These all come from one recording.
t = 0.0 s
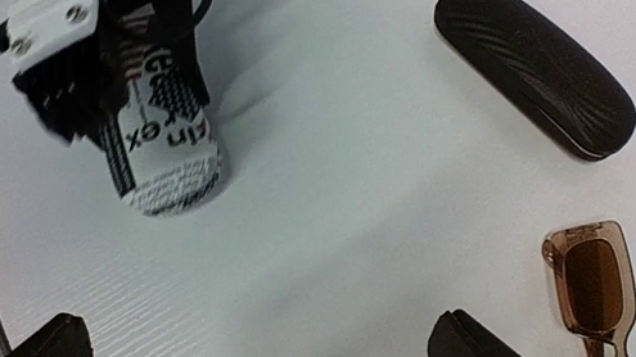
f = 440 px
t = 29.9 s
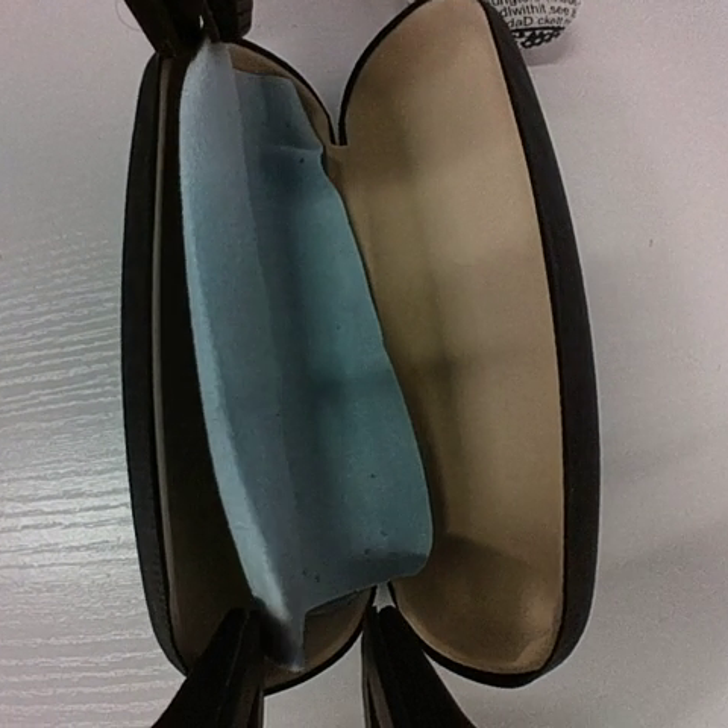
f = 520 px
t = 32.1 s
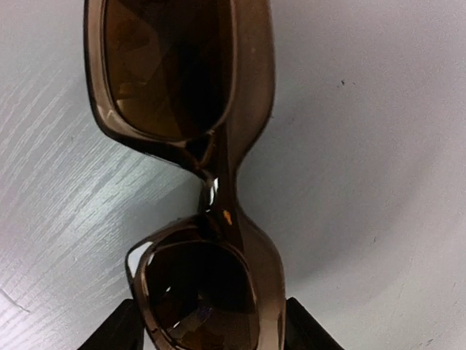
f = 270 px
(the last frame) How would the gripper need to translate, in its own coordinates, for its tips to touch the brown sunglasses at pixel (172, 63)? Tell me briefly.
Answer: Travel 9mm left, 85mm up and 8mm forward.
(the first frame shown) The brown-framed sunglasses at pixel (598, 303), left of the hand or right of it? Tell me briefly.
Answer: I'm going with right.
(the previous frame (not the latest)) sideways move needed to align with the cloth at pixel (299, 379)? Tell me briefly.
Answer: That's 3mm left.
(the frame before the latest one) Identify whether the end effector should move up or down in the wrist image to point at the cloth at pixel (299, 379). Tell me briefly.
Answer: Shift up, then it points at the cloth at pixel (299, 379).
